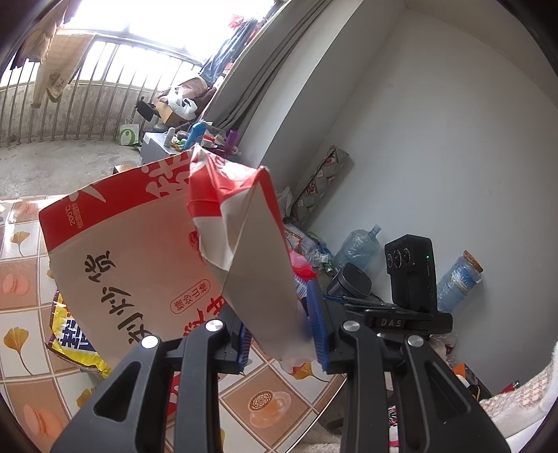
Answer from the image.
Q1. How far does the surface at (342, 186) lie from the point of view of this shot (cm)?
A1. 172.7 centimeters

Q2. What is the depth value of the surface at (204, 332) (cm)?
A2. 7.0 centimeters

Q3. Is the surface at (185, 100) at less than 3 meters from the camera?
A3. yes

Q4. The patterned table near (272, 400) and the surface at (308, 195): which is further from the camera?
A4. the surface at (308, 195)

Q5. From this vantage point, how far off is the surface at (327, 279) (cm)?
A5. 150.8 centimeters

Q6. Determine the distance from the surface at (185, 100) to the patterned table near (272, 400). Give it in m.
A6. 1.692 meters

